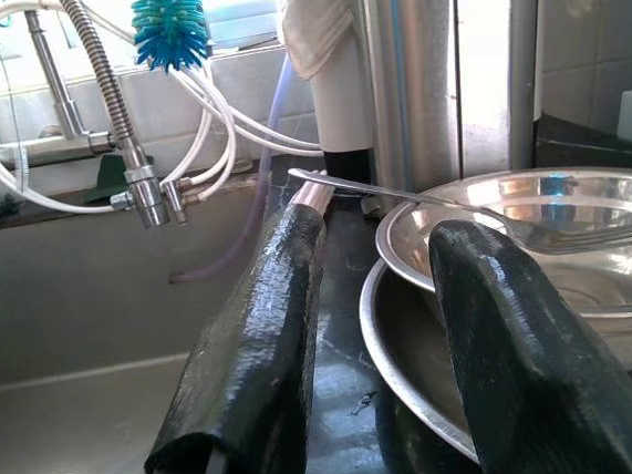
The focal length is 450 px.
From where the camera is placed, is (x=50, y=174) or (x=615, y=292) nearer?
(x=615, y=292)

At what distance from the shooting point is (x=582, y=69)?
1.762ft

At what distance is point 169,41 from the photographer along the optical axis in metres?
0.350

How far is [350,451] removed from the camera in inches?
6.31

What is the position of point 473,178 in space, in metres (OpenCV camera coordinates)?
(0.091, -0.034, 0.251)

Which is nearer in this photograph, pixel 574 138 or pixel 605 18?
pixel 574 138

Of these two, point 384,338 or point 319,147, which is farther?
point 319,147

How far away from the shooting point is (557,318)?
0.200 feet

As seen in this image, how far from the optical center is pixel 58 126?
1.700ft

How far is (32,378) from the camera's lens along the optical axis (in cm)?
58.8

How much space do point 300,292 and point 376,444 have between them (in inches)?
4.65

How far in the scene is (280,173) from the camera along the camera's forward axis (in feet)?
1.575

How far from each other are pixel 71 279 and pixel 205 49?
13.24 inches

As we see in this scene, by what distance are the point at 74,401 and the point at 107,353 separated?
65 mm

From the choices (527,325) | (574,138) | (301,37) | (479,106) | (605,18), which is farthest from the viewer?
(605,18)

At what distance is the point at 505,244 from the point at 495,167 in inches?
9.27

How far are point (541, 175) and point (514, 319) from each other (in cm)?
19.8

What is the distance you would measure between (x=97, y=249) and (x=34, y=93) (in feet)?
0.632

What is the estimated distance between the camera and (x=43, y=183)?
0.525 meters

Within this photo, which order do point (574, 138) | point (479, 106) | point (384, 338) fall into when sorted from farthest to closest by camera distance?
1. point (574, 138)
2. point (479, 106)
3. point (384, 338)

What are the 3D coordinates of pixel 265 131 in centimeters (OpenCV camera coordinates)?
(-5.5, -11.4, 47.0)

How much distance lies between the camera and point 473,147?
0.286 metres

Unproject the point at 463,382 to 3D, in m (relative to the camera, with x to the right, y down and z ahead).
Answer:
(0.027, 0.027, 0.081)
